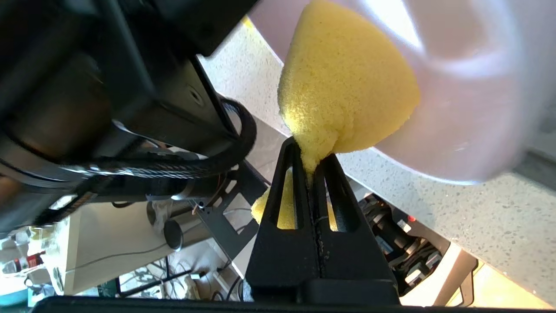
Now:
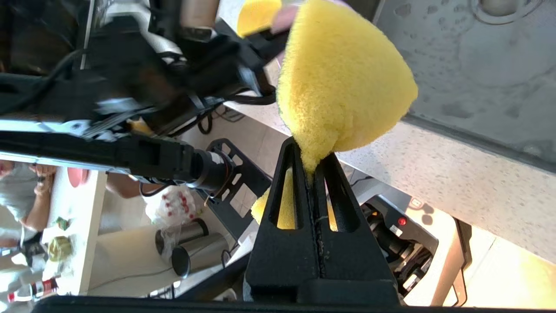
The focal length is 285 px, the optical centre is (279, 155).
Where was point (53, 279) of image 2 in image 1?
[37, 255]
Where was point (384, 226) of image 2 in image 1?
[391, 219]
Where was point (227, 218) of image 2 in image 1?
[219, 232]
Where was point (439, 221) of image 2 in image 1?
hidden
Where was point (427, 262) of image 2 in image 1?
[432, 258]
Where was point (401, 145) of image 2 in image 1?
[458, 183]
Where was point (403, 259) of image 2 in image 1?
[408, 254]
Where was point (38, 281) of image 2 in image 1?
[22, 258]
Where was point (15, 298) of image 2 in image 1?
[2, 274]
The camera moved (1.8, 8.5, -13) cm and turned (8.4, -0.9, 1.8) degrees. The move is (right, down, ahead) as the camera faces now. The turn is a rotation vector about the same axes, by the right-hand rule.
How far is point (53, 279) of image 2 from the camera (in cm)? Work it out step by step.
Same point in image 1: (37, 255)
Lens distortion: small
Without the rotation = (37, 255) rotated by (-8.4, 0.9, -1.8) degrees = (33, 311)
Parallax in y = 311 − 279 = 32 px
Pixels from centre = 311 − 155 = 156 px
Depth = (focal length × move down − pixels from centre × move ahead) / parallax = (285 × 8.5 − 156 × (-13)) / 32 = (2422.5 − (-2028)) / 32 = 4450.5 / 32 = 139.1 cm
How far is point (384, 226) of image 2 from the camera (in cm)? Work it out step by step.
Same point in image 1: (391, 219)
Lens distortion: small
Without the rotation = (391, 219) rotated by (-8.4, 0.9, -1.8) degrees = (404, 261)
Parallax in y = 261 − 226 = 35 px
Pixels from centre = 261 − 155 = 106 px
Depth = (focal length × move down − pixels from centre × move ahead) / parallax = (285 × 8.5 − 106 × (-13)) / 35 = (2422.5 − (-1378)) / 35 = 3800.5 / 35 = 108.6 cm
